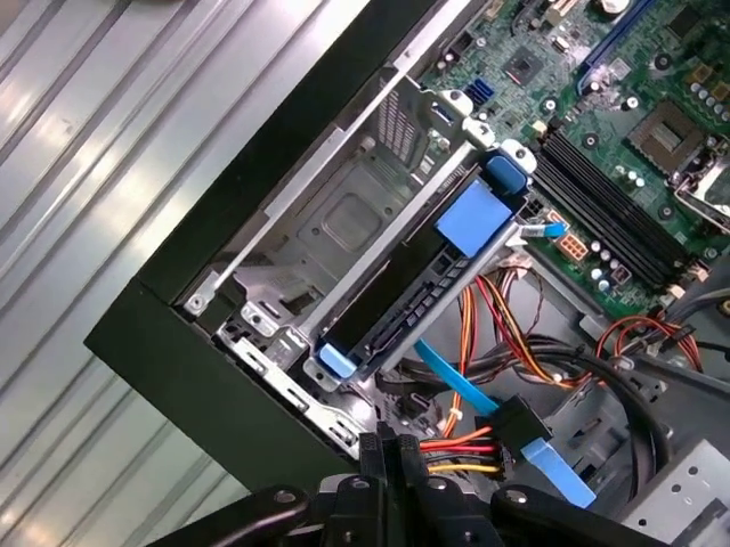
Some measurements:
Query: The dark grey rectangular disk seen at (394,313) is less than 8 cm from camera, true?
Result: No
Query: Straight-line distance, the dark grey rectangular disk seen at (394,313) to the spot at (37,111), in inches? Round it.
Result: 13 in
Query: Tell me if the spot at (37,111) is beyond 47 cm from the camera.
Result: No
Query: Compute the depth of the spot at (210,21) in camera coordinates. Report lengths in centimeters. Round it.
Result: 34 cm
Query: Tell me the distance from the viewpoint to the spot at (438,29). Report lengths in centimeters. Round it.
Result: 17 cm
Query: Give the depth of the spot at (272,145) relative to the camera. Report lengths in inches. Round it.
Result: 7 in
